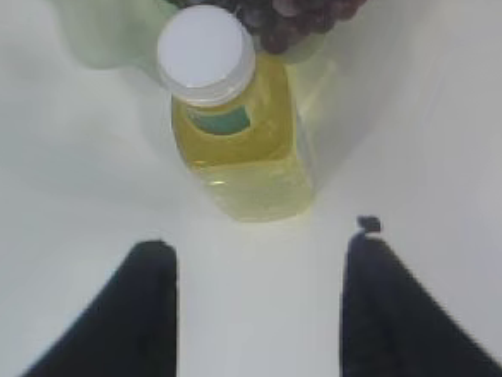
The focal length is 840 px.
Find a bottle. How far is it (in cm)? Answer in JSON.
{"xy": [235, 120], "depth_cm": 38.5}
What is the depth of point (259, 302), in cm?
50.7
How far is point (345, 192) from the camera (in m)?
0.524
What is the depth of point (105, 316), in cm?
9.4
